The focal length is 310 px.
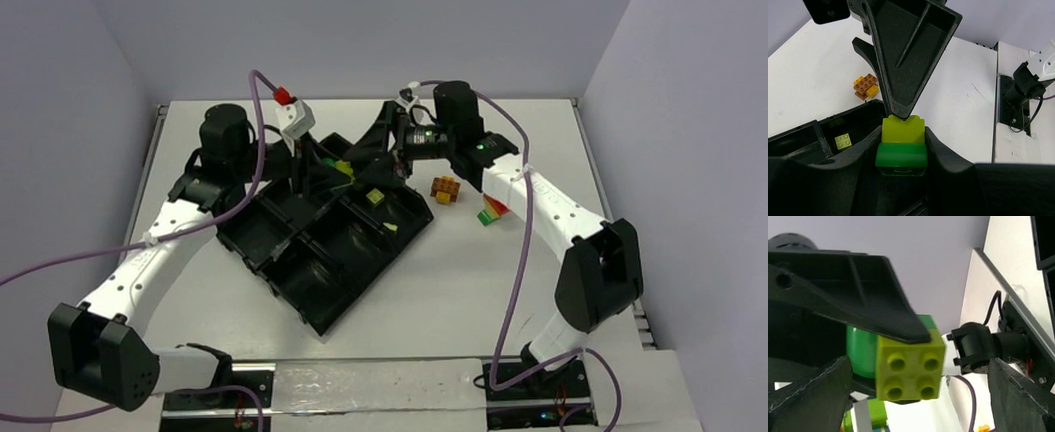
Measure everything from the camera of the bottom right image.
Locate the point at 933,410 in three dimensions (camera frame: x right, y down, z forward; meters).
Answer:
(0.185, 0.705, 2.557)

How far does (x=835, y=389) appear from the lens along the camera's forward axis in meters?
0.12

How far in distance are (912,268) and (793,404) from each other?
70.7 cm

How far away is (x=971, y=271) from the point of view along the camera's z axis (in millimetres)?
805

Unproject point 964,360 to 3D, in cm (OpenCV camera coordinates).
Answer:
(9.0, 6.1, 52.0)

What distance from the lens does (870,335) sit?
16.0 cm

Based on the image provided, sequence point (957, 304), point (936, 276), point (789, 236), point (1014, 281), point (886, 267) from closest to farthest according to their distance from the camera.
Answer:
point (886, 267)
point (789, 236)
point (1014, 281)
point (936, 276)
point (957, 304)

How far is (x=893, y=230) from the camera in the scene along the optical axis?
696 millimetres

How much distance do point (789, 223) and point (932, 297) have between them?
0.40 m

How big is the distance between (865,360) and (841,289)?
0.05 metres

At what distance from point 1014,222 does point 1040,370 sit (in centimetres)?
28.1

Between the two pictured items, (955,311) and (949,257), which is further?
(955,311)

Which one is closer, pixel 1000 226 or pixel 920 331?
pixel 920 331

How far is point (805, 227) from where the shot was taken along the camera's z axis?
650 mm

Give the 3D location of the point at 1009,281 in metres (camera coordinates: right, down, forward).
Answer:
(0.203, -0.087, 0.634)

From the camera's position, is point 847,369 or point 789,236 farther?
point 789,236

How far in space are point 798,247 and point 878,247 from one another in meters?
0.48

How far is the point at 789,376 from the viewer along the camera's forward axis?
19.2 centimetres

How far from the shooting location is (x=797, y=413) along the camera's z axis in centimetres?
9.2

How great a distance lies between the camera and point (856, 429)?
0.96 meters

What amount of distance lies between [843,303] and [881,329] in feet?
0.10

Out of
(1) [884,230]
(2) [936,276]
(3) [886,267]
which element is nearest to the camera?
(3) [886,267]

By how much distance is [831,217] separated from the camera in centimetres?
64.7
